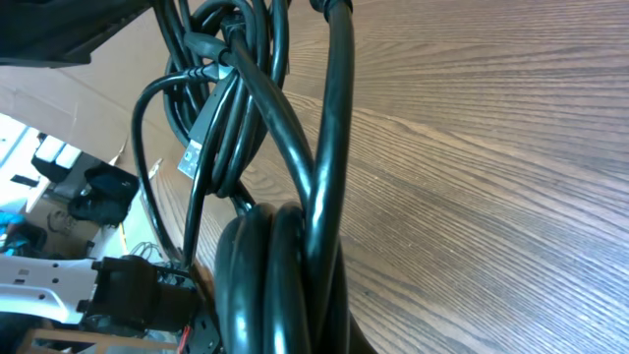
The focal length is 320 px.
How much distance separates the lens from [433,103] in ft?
1.28

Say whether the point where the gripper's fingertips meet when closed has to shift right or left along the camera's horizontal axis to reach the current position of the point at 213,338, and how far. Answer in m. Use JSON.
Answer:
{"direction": "left", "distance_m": 0.126}

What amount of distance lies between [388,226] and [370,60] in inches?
11.22

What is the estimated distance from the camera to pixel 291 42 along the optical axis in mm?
720

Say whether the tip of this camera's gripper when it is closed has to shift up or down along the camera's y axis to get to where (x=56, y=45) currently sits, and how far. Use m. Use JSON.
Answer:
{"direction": "up", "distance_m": 0.090}

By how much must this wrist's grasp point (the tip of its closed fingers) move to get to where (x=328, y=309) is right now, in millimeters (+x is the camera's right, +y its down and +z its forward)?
(4, -5, -24)

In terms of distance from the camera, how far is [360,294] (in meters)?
0.34

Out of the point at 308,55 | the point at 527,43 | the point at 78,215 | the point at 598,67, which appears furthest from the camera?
the point at 78,215

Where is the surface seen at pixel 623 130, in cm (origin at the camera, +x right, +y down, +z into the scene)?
(25.4, -3.7, 25.8)

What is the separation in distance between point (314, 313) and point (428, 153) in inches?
12.91

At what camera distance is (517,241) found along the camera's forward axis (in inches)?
10.64

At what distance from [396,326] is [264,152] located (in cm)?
37.5

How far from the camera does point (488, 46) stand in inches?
14.83

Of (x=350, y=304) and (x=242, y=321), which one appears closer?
(x=242, y=321)

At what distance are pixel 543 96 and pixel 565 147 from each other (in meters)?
0.06

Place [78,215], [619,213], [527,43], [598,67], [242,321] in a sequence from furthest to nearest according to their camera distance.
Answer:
[78,215], [527,43], [598,67], [619,213], [242,321]

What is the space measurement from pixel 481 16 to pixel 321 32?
325mm

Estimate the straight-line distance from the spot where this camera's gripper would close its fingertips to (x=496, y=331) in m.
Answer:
0.23

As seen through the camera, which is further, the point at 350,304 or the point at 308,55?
the point at 308,55

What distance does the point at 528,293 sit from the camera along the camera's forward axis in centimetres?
25.0

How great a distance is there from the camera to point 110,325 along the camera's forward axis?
0.36 m

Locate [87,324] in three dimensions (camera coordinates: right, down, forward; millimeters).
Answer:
(-252, 168, 355)

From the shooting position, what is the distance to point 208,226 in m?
0.59

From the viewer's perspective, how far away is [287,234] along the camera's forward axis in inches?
3.06

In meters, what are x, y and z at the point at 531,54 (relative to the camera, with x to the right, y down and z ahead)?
(0.235, -0.129, 0.338)

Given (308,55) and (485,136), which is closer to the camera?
(485,136)

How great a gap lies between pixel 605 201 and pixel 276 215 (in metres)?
0.29
